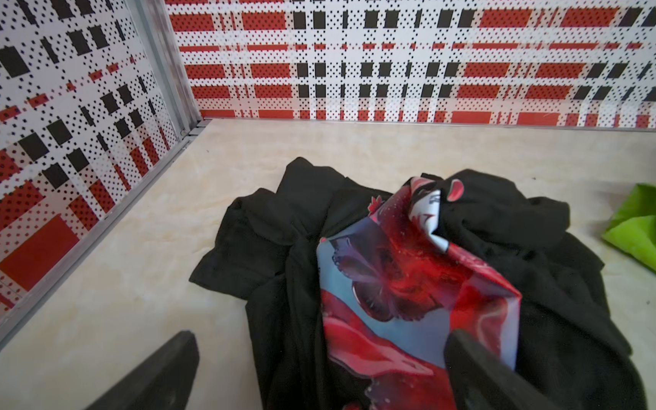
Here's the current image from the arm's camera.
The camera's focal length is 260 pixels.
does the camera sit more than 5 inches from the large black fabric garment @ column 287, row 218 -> Yes.
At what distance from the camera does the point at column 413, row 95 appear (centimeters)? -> 46.4
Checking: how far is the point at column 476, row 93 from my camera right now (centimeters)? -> 45.7
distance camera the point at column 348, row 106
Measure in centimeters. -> 47.9
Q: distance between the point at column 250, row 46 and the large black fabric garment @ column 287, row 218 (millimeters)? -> 338
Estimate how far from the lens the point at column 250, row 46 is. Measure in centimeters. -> 41.8
